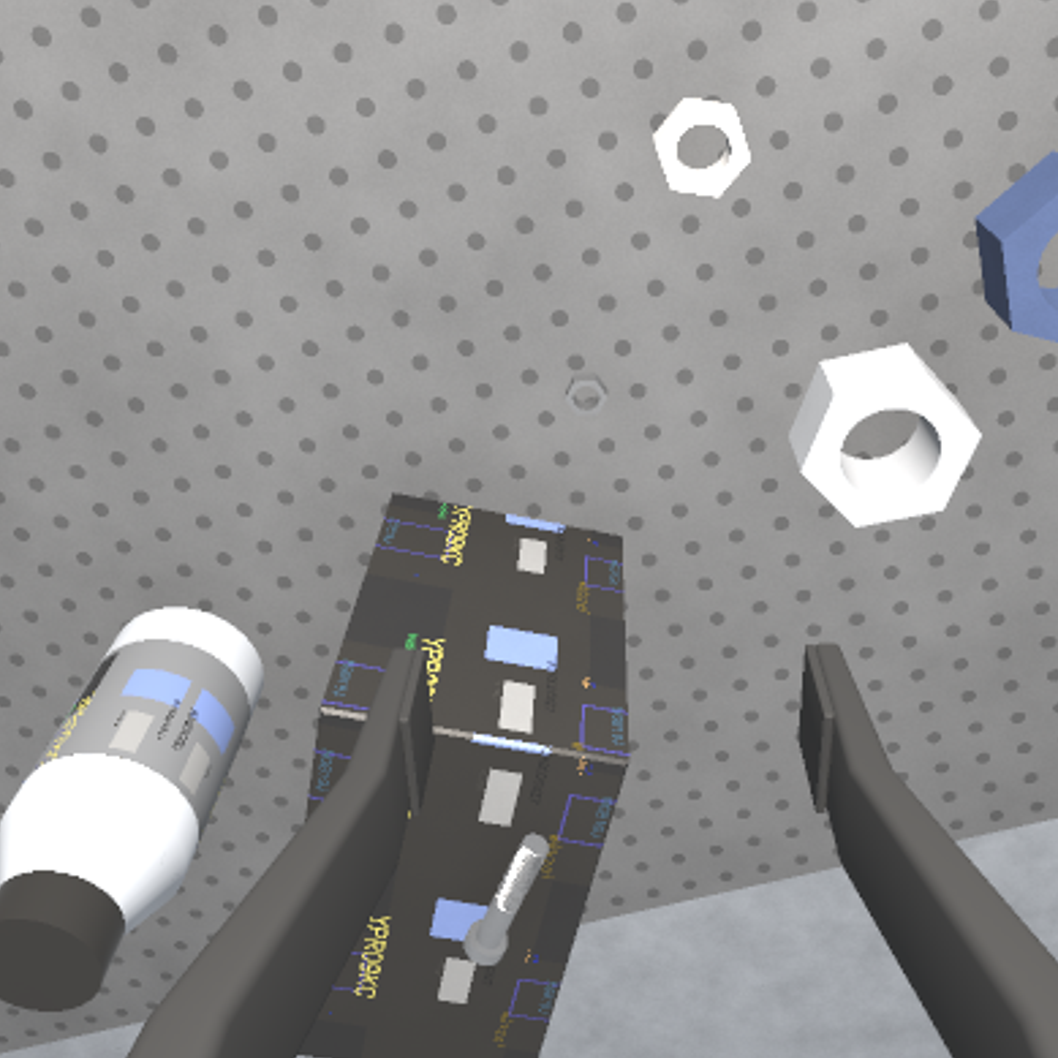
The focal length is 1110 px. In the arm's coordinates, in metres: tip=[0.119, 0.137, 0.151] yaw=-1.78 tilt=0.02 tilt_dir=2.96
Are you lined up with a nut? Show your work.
Nut: at (586, 406)
Going straight down, the gripper lands at: (609, 381)
Error right in the picture ≈ -0.006 m
Error up in the picture ≈ -0.006 m
Picture right, in the arm's axes = (cos(yaw), sin(yaw)) = (cos(-1.78), sin(-1.78)) = (-0.208, -0.978)
Picture up, in the arm's axes = (-sin(yaw), cos(yaw)) = (0.978, -0.208)
Move = error right × picture right + error up × picture up = -0.006 × (-0.208, -0.978) + (-0.006) × (0.978, -0.208) = (-0.005, 0.007) m
Target = tip + move = (0.119, 0.137) + (-0.005, 0.007) = (0.114, 0.144) m
Length of the move = √((-0.005)² + 0.007²) = 0.009 m
Lined up (within 0.02 m)? 0.009 < 0.02, so yes
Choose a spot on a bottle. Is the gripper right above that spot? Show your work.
Bottle: at (115, 806)
Going straight down, the gripper lands at: (609, 381)
Error right in the picture ≈ -0.117 m
Error up in the picture ≈ -0.074 m
Picture right, in the arm's axes = (cos(yaw), sin(yaw)) = (cos(-1.78), sin(-1.78)) = (-0.208, -0.978)
Picture up, in the arm's axes = (-sin(yaw), cos(yaw)) = (0.978, -0.208)
Move = error right × picture right + error up × picture up = -0.117 × (-0.208, -0.978) + (-0.074) × (0.978, -0.208) = (-0.048, 0.130) m
Target = tip + move = (0.119, 0.137) + (-0.048, 0.130) = (0.071, 0.267) m
Length of the move = √((-0.048)² + 0.130²) = 0.139 m
Lined up (within 0.02 m)? 0.139 ≥ 0.02, so no
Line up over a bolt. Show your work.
Bolt: at (504, 901)
Going straight down, the gripper lands at: (609, 381)
Error right in the picture ≈ -0.024 m
Error up in the picture ≈ -0.079 m
Picture right, in the arm's axes = (cos(yaw), sin(yaw)) = (cos(-1.78), sin(-1.78)) = (-0.208, -0.978)
Picture up, in the arm's axes = (-sin(yaw), cos(yaw)) = (0.978, -0.208)
Move = error right × picture right + error up × picture up = -0.024 × (-0.208, -0.978) + (-0.079) × (0.978, -0.208) = (-0.072, 0.040) m
Target = tip + move = (0.119, 0.137) + (-0.072, 0.040) = (0.047, 0.177) m
Length of the move = √((-0.072)² + 0.040²) = 0.082 m
Lined up before moving (within 0.02 m)? 0.082 ≥ 0.02, so no
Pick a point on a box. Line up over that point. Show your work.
Box: at (490, 781)
Going straight down, the gripper lands at: (609, 381)
Error right in the picture ≈ -0.027 m
Error up in the picture ≈ -0.052 m
Picture right, in the arm's axes = (cos(yaw), sin(yaw)) = (cos(-1.78), sin(-1.78)) = (-0.208, -0.978)
Picture up, in the arm's axes = (-sin(yaw), cos(yaw)) = (0.978, -0.208)
Move = error right × picture right + error up × picture up = -0.027 × (-0.208, -0.978) + (-0.052) × (0.978, -0.208) = (-0.045, 0.037) m
Target = tip + move = (0.119, 0.137) + (-0.045, 0.037) = (0.074, 0.174) m
Length of the move = √((-0.045)² + 0.037²) = 0.058 m
Lined up before moving (within 0.02 m)? 0.058 ≥ 0.02, so no
